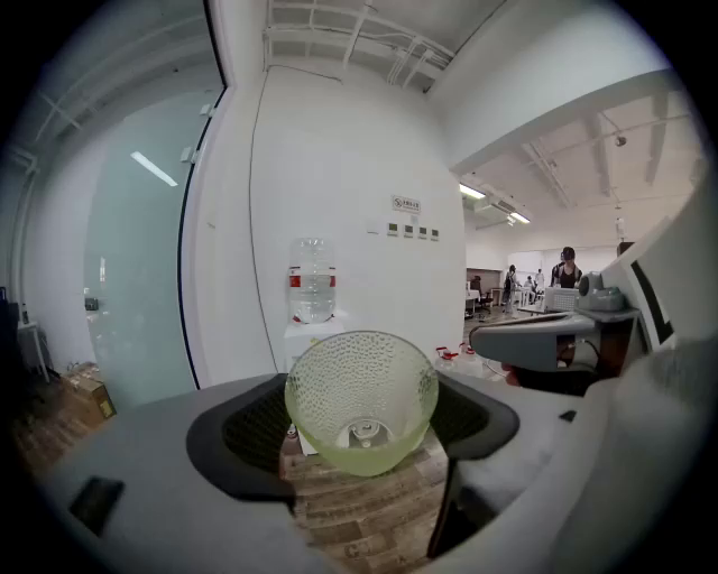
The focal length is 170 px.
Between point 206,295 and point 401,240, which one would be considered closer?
point 206,295

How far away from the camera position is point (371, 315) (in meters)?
1.20

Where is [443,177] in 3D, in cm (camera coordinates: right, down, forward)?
(81.0, -106.4, 137.2)

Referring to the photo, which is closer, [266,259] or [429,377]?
[429,377]

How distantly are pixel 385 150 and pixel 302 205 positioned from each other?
855 millimetres

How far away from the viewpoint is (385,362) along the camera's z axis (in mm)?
101

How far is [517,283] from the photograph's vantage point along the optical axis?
4459mm

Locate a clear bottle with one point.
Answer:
[312,280]

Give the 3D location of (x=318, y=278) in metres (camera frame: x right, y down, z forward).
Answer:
(-0.208, -0.044, 0.828)

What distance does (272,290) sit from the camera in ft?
3.17

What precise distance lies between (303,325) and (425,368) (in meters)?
0.86

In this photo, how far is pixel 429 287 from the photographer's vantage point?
135.3 centimetres

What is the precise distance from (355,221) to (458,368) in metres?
1.41

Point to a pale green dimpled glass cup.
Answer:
(361, 400)

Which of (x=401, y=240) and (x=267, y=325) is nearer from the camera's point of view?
(x=267, y=325)

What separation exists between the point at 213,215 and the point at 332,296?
2.836 feet

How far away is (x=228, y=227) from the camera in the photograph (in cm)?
85.5

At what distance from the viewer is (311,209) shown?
40.17 inches

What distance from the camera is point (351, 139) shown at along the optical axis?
1.07m
